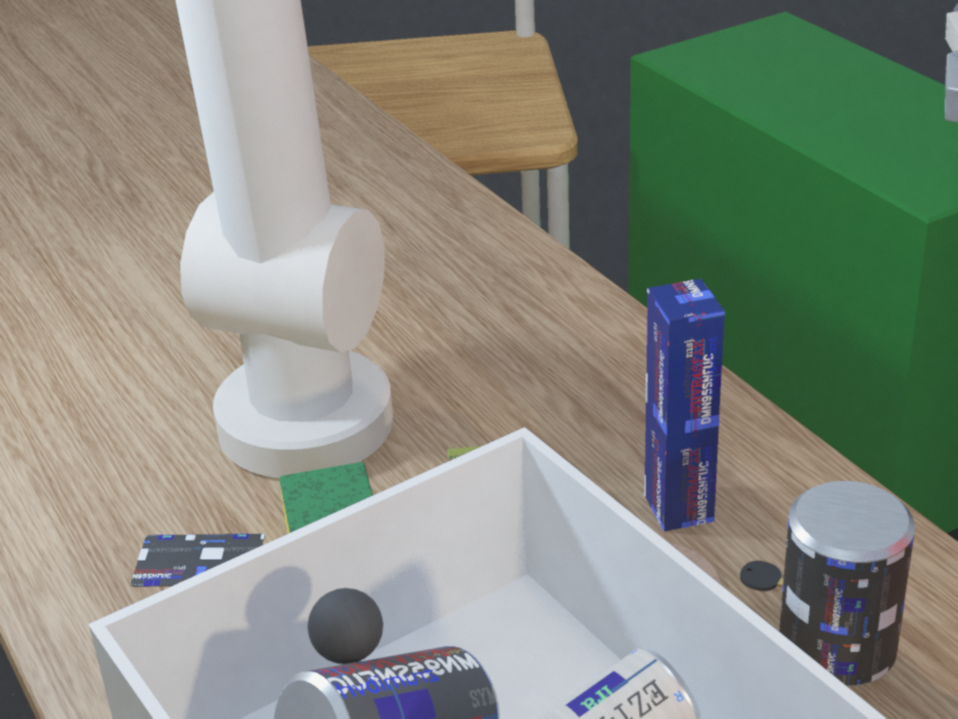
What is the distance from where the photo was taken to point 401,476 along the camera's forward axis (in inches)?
45.65

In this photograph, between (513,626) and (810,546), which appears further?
(513,626)

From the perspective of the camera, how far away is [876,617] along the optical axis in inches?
36.57

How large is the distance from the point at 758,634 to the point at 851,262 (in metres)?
1.108

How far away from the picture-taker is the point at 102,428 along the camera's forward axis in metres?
1.229

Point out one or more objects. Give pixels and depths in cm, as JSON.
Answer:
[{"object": "box", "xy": [682, 403], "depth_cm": 103.4}, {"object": "ball", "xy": [345, 625], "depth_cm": 85.9}]

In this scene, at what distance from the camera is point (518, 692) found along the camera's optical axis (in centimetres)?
96.9

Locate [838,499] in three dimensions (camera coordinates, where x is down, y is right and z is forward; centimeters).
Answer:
(8.5, 21.8, 94.3)

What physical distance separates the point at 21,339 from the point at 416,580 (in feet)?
1.708

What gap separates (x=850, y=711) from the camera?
2.609 feet

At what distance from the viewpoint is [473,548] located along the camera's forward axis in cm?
101.6

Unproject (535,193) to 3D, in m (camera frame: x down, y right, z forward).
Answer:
(-0.268, 0.091, 2.506)

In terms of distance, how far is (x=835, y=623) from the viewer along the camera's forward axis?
3.056 feet

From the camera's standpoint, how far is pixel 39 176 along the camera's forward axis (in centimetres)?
160.3

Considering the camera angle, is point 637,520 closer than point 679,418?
Yes

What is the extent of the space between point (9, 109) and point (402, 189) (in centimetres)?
50.9

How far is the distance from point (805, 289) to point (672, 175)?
290mm

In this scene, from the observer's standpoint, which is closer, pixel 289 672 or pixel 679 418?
pixel 289 672
